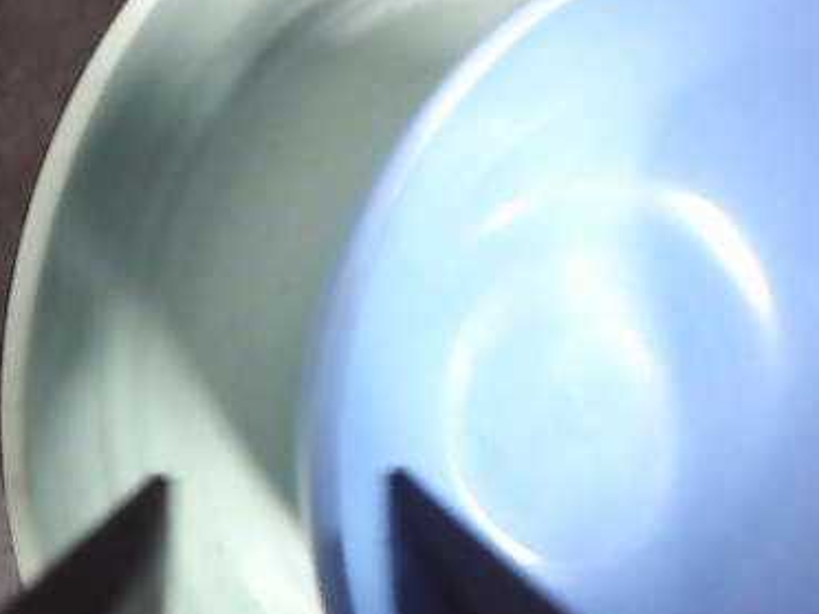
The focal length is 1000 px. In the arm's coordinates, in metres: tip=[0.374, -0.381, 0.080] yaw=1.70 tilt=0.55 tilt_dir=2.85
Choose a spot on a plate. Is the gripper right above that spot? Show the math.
Plate: at (238, 106)
Spot straight below the gripper: (290, 501)
Gap right in the picture ≈ 0.000 m
Gap up in the picture ≈ 0.060 m
Picture right, in the arm's axes = (cos(yaw), sin(yaw)) = (cos(1.70), sin(1.70)) = (-0.129, 0.992)
Picture up, in the arm's axes = (-sin(yaw), cos(yaw)) = (-0.992, -0.129)
Move = gap right × picture right + gap up × picture up = 0.000 × (-0.129, 0.992) + 0.060 × (-0.992, -0.129) = (-0.060, -0.008) m
Target = tip + move = (0.374, -0.381) + (-0.060, -0.008) = (0.314, -0.389) m
Distance to move = √((-0.060)² + (-0.008)²) = 0.061 m
Lined up (within 0.02 m)? 0.061 ≥ 0.02, so no
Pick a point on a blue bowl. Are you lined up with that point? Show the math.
Blue bowl: at (650, 302)
Spot straight below the gripper: (290, 501)
Gap right in the picture ≈ 0.075 m
Gap up in the picture ≈ 0.030 m
Picture right, in the arm's axes = (cos(yaw), sin(yaw)) = (cos(1.70), sin(1.70)) = (-0.129, 0.992)
Picture up, in the arm's axes = (-sin(yaw), cos(yaw)) = (-0.992, -0.129)
Move = gap right × picture right + gap up × picture up = 0.075 × (-0.129, 0.992) + 0.030 × (-0.992, -0.129) = (-0.039, 0.071) m
Target = tip + move = (0.374, -0.381) + (-0.039, 0.071) = (0.335, -0.310) m
Distance to move = √((-0.039)² + 0.071²) = 0.081 m
Lined up (within 0.02 m)? 0.081 ≥ 0.02, so no
